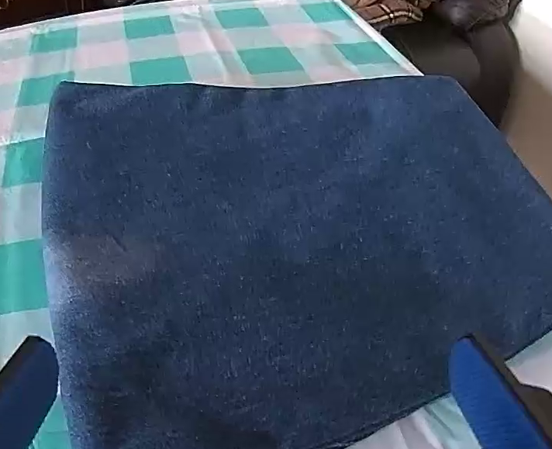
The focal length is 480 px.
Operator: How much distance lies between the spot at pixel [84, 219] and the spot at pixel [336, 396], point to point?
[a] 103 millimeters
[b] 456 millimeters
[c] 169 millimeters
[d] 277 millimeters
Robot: [c]
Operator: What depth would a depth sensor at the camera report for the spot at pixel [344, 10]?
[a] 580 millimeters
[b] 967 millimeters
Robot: [a]
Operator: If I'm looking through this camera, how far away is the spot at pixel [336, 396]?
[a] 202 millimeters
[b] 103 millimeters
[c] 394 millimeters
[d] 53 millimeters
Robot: [a]
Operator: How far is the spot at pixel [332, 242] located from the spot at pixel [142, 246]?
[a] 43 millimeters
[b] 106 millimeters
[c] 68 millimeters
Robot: [b]
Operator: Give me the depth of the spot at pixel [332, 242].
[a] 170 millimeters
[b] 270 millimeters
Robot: [b]
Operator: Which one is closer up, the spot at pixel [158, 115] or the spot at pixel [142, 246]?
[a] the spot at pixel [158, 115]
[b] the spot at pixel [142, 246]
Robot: [b]
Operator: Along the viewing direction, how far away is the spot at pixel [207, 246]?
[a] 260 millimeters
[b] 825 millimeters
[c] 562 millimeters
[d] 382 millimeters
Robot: [a]
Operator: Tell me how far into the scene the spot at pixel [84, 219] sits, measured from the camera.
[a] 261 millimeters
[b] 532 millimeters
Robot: [a]
